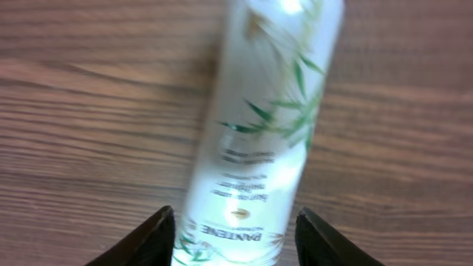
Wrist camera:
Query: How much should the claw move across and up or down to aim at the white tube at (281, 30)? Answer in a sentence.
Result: Shift it 2 cm to the right and 7 cm up.
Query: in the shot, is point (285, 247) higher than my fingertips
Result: No.
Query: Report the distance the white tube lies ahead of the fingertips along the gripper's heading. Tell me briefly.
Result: 2 cm forward.
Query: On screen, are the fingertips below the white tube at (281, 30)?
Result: Yes.
